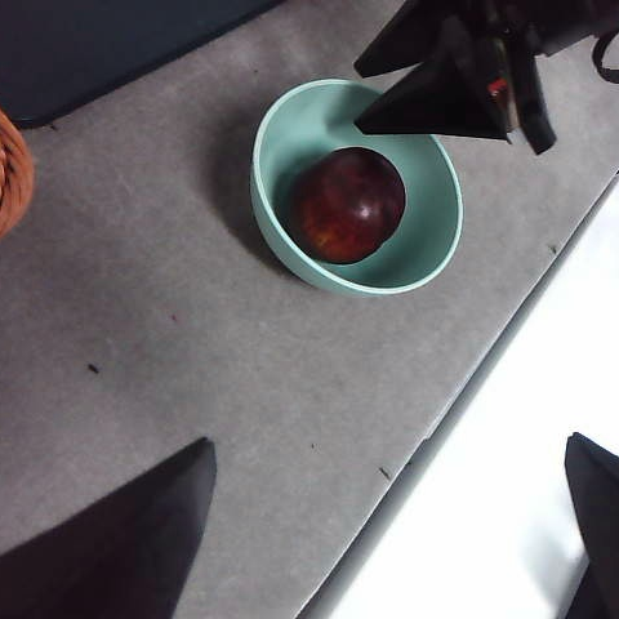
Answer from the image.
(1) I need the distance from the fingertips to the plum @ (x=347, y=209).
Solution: 19.7 centimetres
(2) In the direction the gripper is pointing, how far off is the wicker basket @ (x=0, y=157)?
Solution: 11.9 centimetres
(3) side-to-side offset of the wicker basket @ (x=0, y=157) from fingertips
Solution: left 14.6 centimetres
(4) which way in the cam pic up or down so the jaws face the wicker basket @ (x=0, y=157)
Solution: up
